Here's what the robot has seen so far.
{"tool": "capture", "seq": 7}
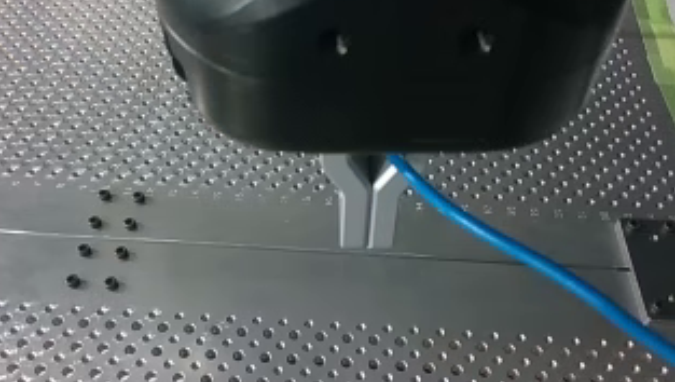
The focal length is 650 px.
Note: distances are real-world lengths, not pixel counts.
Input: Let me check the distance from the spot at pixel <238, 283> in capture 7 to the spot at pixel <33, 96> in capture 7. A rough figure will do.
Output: 0.32 meters
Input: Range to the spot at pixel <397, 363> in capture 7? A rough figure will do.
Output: 0.48 meters
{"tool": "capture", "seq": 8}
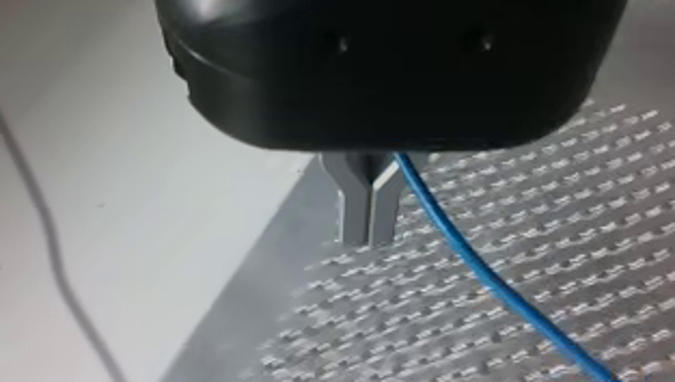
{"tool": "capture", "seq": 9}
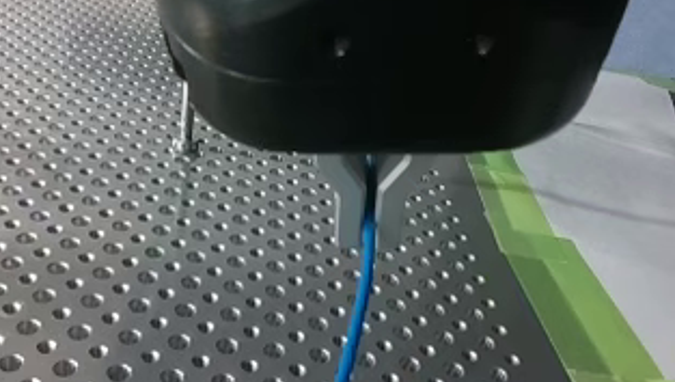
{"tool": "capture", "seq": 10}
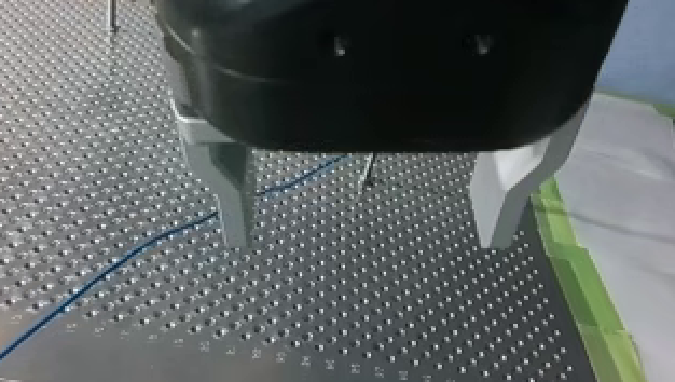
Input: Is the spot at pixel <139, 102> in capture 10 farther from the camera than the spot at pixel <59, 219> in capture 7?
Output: yep
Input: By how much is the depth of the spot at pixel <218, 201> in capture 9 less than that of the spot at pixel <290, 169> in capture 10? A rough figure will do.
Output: 0.34 meters
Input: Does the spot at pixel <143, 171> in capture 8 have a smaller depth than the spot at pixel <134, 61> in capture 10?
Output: yep
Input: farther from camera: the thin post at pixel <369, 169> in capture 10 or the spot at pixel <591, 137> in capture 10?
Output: the spot at pixel <591, 137> in capture 10
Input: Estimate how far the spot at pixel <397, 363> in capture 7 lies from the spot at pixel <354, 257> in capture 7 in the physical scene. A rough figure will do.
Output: 0.10 meters
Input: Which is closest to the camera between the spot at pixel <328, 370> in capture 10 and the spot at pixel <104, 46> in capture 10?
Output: the spot at pixel <328, 370> in capture 10
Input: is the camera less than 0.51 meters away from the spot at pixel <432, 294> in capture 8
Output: yep
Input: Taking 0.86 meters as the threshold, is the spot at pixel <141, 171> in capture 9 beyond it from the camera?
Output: nope
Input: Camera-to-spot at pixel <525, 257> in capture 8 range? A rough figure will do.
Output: 0.39 meters
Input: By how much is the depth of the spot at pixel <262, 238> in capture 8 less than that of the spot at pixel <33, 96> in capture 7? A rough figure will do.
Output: 0.22 meters
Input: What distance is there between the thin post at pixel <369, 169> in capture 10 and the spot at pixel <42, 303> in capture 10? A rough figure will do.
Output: 0.36 meters
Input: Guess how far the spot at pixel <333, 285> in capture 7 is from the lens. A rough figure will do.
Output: 0.52 meters
